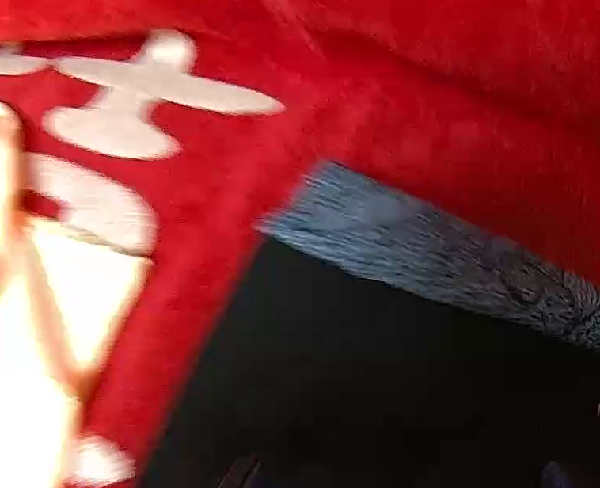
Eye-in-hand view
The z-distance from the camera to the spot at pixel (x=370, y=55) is 24.0 centimeters.
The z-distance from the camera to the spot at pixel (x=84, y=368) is 18.6 centimeters.
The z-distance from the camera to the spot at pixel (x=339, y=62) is 25.2 centimeters.
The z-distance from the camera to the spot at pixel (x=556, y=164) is 22.5 centimeters.
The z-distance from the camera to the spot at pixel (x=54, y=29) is 26.3 centimeters.
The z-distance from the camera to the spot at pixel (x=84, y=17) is 25.0 centimeters.
